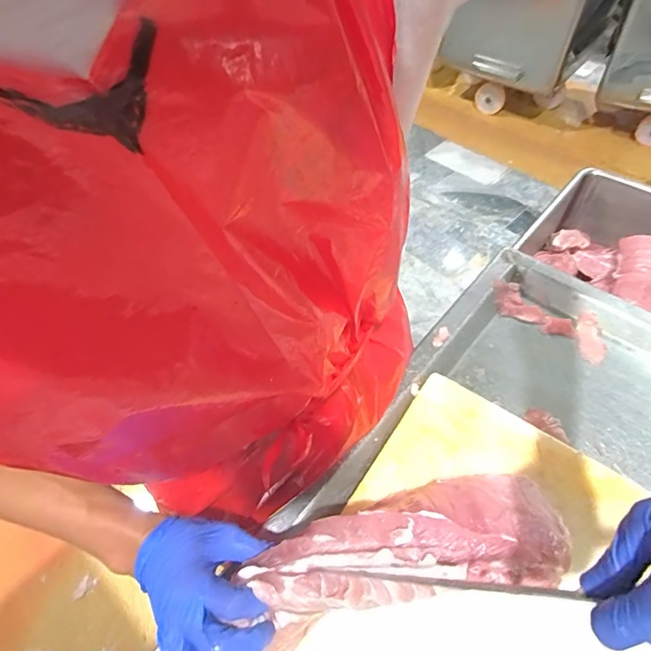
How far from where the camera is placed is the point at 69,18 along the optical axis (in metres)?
0.127

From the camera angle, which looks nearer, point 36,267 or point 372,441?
point 36,267

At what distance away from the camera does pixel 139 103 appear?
0.147 metres

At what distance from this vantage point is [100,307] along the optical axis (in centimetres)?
20.0

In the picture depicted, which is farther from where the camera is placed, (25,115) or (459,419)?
(459,419)

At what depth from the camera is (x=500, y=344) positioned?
611mm

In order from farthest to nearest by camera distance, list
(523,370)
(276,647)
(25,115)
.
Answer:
(523,370)
(276,647)
(25,115)

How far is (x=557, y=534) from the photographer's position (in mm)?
415

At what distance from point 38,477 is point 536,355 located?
57.3cm

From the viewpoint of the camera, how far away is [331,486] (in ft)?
1.614

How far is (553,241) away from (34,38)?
124.8cm

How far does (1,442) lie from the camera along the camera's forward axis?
8.28 inches

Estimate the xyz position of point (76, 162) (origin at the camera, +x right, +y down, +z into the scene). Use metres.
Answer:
(-0.088, -0.058, 0.157)

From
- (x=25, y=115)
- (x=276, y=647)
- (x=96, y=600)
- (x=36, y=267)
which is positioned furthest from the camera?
(x=96, y=600)

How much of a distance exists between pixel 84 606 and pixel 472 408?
124.2 centimetres

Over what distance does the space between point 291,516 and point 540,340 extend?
0.397 metres

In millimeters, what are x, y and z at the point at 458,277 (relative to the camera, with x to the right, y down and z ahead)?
(564, -205, 1882)

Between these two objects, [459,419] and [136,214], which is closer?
[136,214]

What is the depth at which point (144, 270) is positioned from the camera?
201mm

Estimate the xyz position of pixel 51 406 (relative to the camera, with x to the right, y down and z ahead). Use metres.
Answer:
(-0.126, 0.037, 0.204)

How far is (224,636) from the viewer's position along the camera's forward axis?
0.315m

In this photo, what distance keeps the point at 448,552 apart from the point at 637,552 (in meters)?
0.148

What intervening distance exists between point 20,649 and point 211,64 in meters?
1.573
